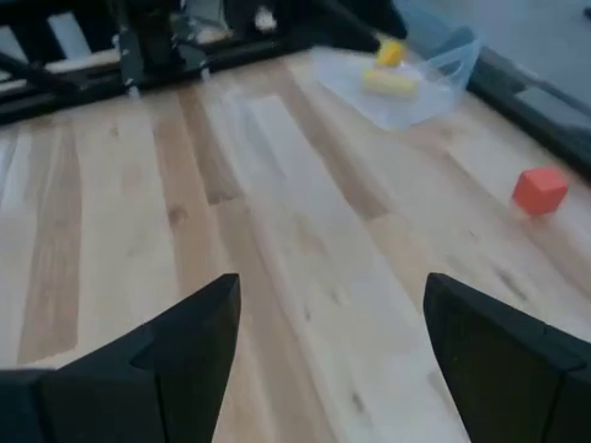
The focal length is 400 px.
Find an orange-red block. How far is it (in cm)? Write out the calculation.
Location: (542, 185)
Edges: (522, 208), (558, 171)
Apparent size = sqrt((558 - 522)**2 + (208 - 171)**2) = 52 px
Real size ~ 4.6 cm
Depth = focal length * real size / apparent size = 400 * 4.6 / 52 = 35.4 cm
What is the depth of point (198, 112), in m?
0.55
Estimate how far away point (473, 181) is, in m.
0.41
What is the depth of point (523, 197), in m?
0.38
